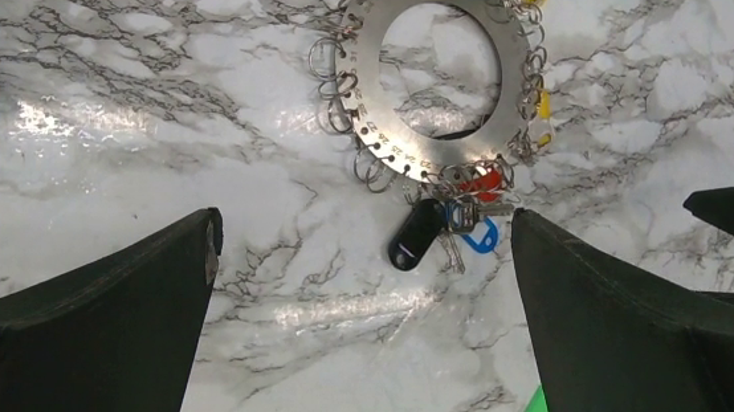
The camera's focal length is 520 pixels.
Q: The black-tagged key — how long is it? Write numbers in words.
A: forty-eight millimetres
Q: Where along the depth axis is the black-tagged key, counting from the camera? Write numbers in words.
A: three hundred fourteen millimetres
